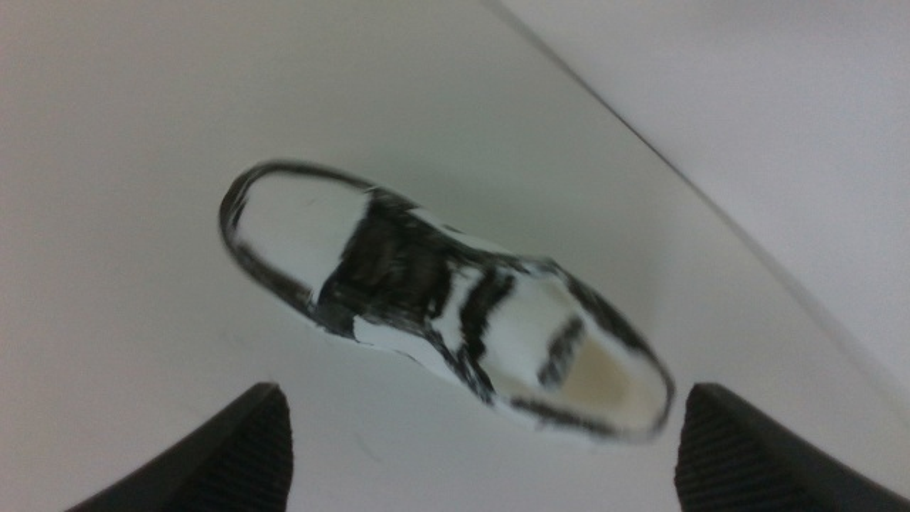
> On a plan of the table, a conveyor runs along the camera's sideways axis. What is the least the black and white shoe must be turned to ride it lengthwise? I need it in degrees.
29°
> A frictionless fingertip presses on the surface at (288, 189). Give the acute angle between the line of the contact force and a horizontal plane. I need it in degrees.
77°
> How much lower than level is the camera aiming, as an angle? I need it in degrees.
78°
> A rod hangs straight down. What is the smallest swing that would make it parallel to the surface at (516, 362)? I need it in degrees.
68°
